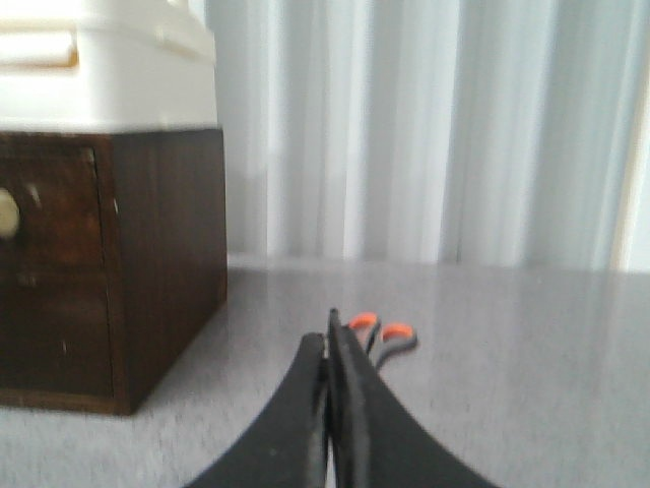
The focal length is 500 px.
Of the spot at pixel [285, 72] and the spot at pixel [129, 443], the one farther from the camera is the spot at pixel [285, 72].
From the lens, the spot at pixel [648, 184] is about 0.74 meters away.
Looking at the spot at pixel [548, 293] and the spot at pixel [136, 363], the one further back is the spot at pixel [548, 293].
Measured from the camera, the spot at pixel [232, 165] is 0.80 meters away.
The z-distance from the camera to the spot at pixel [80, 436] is 0.36 meters.
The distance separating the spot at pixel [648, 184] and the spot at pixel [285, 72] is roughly 0.56 meters.
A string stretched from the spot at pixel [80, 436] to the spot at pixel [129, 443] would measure 0.04 meters.
